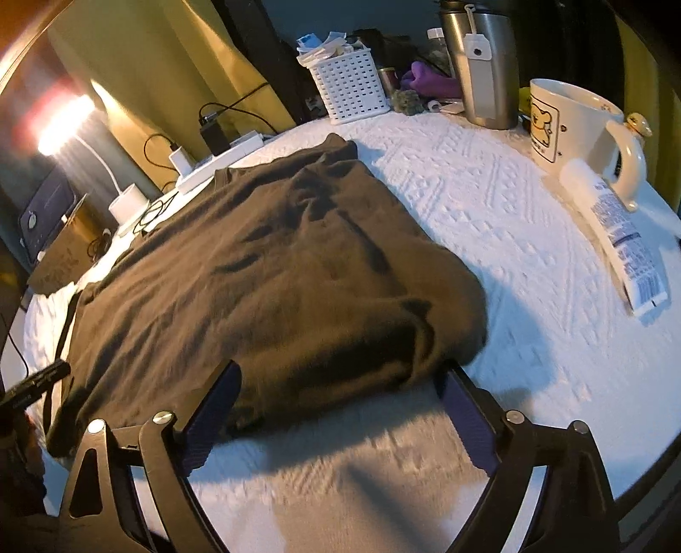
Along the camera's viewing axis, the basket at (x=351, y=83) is 0.300 m out.
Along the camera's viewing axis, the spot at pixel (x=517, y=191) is 0.164 m out.
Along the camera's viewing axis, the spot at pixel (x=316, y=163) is 0.247 m out.
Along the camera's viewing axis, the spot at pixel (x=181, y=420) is 0.067 m out.
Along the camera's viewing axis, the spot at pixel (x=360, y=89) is 0.308 m out.
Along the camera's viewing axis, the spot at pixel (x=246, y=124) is 0.424 m out.
